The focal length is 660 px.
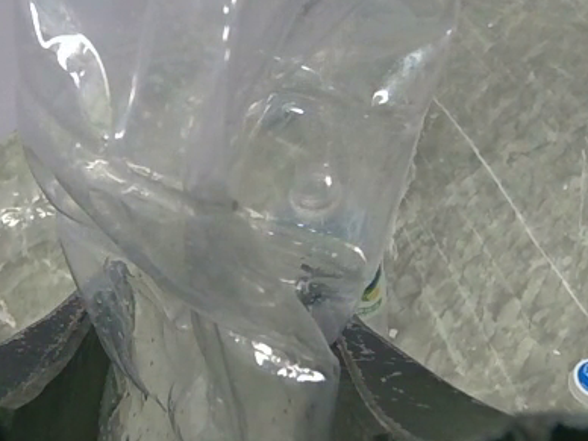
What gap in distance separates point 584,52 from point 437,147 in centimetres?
19.0

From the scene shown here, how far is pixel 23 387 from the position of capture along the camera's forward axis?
80 millimetres

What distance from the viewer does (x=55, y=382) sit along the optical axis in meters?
0.085

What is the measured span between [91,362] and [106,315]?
1.3cm

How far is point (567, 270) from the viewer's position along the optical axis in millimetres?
534

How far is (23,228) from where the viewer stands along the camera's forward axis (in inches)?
24.47

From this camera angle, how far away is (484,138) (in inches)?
24.33

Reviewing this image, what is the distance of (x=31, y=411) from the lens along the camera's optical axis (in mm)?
75

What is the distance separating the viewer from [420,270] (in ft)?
1.797

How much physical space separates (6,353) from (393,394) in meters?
0.055

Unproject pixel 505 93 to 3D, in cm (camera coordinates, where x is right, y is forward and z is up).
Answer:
(20.3, 64.7, 12.4)

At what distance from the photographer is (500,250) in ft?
1.806

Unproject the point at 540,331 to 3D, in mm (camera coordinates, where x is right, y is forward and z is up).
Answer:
(184, 508, -83)

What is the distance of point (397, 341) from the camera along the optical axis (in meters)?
0.515

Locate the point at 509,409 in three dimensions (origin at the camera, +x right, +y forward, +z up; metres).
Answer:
(0.152, 0.477, -0.134)

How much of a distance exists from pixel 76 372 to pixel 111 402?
1.10 inches

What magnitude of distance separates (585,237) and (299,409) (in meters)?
0.510

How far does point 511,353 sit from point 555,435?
49.0 cm
